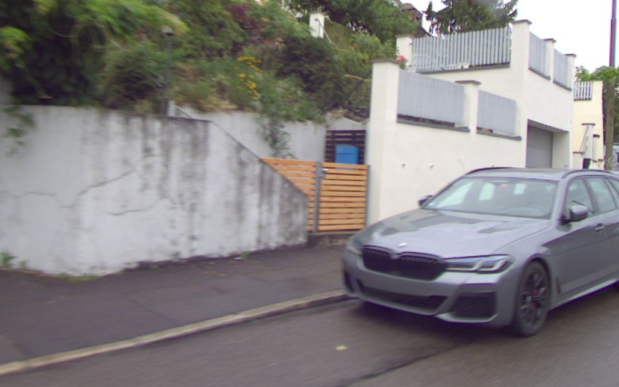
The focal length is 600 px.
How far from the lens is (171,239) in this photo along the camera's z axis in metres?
7.68

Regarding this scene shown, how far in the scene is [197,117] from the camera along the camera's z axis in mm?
9319

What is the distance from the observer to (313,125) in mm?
11166

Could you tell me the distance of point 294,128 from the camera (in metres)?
10.8

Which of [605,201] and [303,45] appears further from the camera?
[303,45]

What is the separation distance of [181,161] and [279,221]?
6.30 feet

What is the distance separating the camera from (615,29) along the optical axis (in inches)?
1116

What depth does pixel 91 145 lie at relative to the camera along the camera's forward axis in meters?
6.84

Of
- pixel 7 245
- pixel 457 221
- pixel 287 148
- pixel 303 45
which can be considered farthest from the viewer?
pixel 303 45

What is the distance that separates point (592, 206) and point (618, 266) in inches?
37.1

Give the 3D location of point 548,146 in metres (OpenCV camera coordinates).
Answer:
(6.99, -1.36, 18.40)

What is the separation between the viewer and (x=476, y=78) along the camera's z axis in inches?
499

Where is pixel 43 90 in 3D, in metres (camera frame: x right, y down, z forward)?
(-3.39, -1.26, 7.27)

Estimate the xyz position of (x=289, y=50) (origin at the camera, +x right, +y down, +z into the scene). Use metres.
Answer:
(-0.44, -2.84, 12.25)

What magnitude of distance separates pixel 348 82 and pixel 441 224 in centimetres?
579

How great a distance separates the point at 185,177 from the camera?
25.5ft

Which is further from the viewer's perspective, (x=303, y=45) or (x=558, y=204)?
(x=303, y=45)

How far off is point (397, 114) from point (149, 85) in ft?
14.2

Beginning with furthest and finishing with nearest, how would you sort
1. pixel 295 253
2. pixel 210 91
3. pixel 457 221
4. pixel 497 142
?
pixel 497 142 > pixel 210 91 > pixel 295 253 > pixel 457 221

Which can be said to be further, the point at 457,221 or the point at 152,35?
the point at 152,35

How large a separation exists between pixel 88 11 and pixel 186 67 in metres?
3.78

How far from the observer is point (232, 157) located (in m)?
8.34

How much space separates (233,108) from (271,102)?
0.85 m
